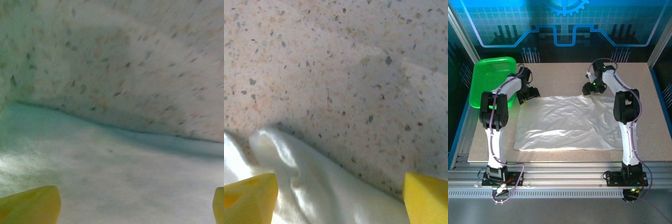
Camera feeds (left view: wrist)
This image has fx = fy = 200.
Query: Measured only along the gripper's pointing direction, how far away from the fingertips is the cloth near x=123, y=180? [meters]
Result: 0.016 meters
Query: In which direction and by how much should the end effector translate sideways to align with the cloth near x=123, y=180? [meters]
Result: left by 0.007 meters
